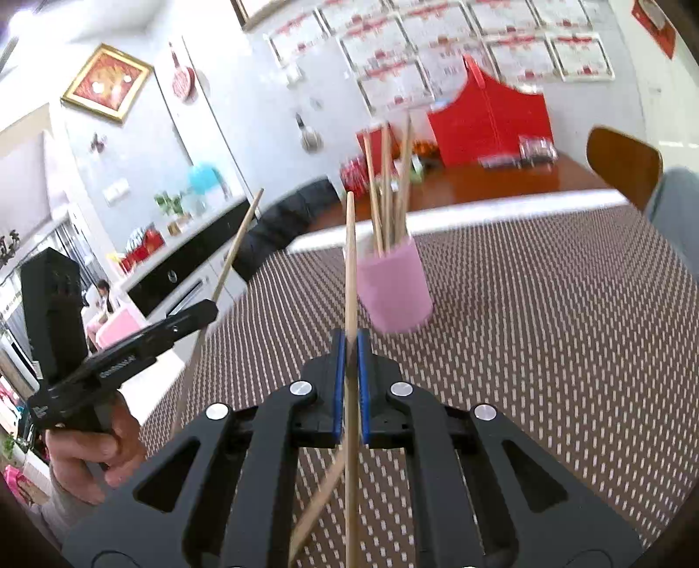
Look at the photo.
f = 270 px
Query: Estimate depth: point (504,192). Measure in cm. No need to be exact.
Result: about 52 centimetres
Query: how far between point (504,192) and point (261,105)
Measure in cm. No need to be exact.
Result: about 117 centimetres
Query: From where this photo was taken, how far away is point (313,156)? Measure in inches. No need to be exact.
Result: about 47 inches
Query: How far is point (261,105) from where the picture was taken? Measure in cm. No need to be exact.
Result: about 110 centimetres
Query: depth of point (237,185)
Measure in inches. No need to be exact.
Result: about 56 inches
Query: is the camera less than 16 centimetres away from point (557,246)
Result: no
